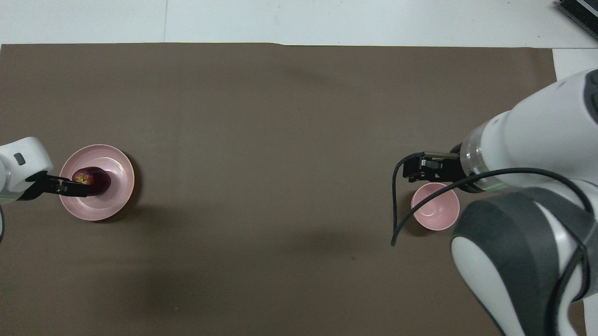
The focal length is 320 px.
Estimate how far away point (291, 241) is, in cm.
85.3
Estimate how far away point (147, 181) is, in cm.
86.1
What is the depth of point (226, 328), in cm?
81.9
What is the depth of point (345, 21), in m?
0.945
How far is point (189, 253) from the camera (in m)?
0.847
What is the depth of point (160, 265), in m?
0.832
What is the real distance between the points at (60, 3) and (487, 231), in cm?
123.6
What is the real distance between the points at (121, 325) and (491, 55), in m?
1.253
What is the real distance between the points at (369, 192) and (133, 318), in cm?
69.1
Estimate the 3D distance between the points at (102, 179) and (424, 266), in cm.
86.2
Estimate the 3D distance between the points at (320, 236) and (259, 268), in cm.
18.3
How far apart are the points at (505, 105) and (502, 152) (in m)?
0.716
